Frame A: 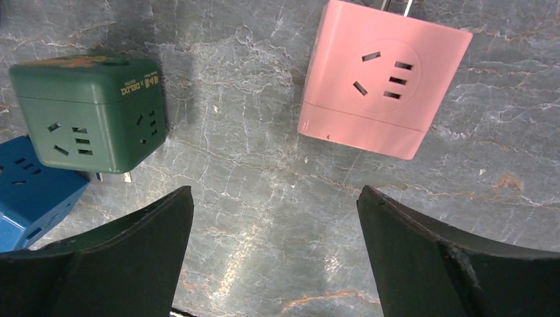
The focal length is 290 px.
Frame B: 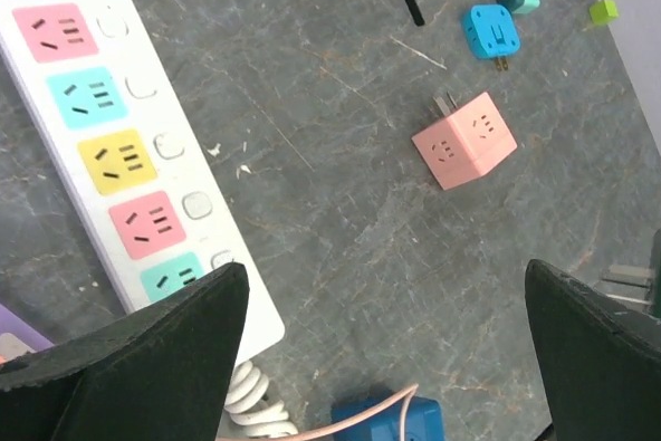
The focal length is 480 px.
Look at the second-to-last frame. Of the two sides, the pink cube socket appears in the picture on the right.
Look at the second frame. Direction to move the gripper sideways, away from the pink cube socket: left.
